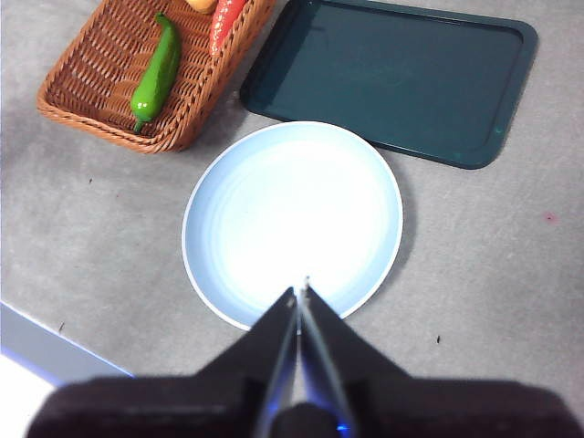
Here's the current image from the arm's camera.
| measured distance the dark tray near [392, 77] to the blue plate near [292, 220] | 17.6 centimetres |
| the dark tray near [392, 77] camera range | 41.1 centimetres |
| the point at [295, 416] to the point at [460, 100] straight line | 38.0 centimetres |
